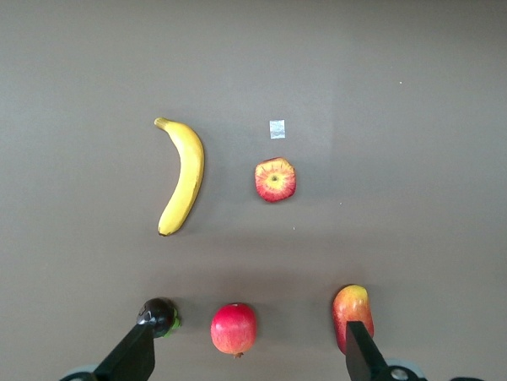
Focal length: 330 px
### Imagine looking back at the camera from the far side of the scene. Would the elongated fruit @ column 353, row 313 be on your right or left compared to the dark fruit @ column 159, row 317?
Left.

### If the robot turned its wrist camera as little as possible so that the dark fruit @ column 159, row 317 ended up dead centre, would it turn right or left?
Left.

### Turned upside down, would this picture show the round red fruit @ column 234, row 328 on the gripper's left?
No.

